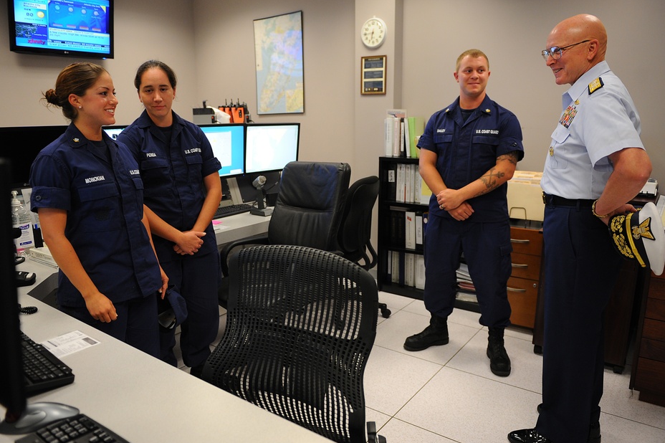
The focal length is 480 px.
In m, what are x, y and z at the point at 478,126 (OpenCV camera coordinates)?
(0.79, -0.52, 2.64)

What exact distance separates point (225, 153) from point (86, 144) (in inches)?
63.7

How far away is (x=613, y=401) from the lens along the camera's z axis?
2.39 meters

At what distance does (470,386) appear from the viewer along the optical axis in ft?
8.25

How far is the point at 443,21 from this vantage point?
145 inches

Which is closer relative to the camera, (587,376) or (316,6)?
(587,376)

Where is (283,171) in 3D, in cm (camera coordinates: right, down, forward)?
(-31, -32, 306)

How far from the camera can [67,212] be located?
1.62 metres

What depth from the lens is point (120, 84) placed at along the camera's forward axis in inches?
186

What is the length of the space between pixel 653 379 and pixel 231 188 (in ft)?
8.93

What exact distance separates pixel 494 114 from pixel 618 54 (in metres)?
1.12

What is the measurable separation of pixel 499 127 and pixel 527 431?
1.51m

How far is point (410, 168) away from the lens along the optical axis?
11.9 feet

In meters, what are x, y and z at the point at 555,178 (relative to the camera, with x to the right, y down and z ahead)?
(0.86, -0.16, 1.87)

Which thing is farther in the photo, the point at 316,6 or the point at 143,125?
the point at 316,6

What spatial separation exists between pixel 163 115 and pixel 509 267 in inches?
76.6

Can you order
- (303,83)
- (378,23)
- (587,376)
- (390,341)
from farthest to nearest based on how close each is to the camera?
(303,83) > (378,23) > (390,341) > (587,376)

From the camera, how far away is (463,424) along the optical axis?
7.16ft

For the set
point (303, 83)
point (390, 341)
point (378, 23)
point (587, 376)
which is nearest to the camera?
point (587, 376)

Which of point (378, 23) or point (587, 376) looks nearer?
point (587, 376)

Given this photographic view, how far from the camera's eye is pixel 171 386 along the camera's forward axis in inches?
44.6

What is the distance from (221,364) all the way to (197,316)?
1025 mm

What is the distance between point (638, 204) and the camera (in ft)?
9.07
